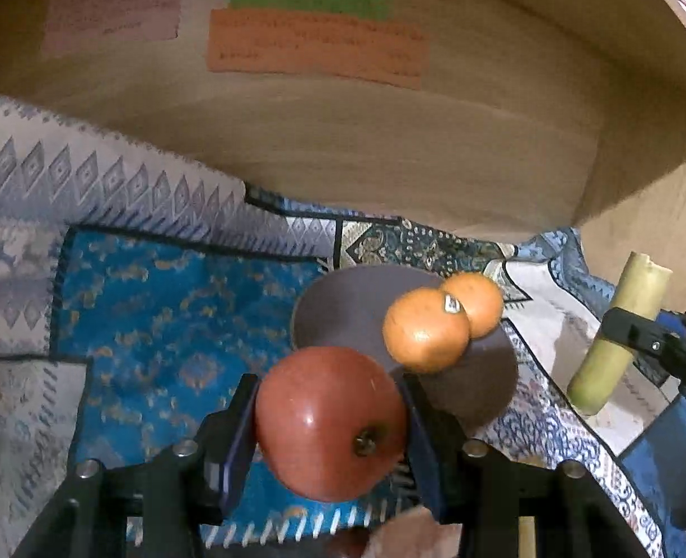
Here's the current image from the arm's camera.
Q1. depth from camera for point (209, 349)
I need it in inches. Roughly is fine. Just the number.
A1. 10

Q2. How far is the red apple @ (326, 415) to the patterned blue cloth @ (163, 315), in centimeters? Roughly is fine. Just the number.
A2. 21

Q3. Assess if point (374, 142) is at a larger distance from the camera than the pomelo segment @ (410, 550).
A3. Yes

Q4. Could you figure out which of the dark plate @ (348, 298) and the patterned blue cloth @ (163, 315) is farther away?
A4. dark plate

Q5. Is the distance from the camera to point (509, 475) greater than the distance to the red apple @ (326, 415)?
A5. No

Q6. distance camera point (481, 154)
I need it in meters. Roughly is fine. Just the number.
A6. 0.37

